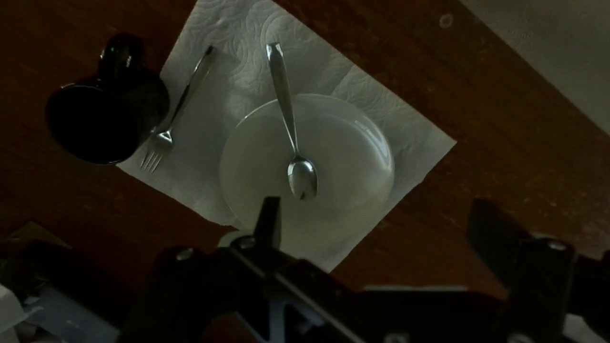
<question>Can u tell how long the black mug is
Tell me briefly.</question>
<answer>Maybe 11.8 centimetres.</answer>
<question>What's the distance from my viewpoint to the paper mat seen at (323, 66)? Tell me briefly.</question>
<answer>Somewhere near 40.0 centimetres.</answer>
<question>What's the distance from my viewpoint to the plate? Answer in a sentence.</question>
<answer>The camera is 43.3 centimetres from the plate.</answer>
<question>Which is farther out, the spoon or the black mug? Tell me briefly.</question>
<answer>The spoon, I'd say.</answer>
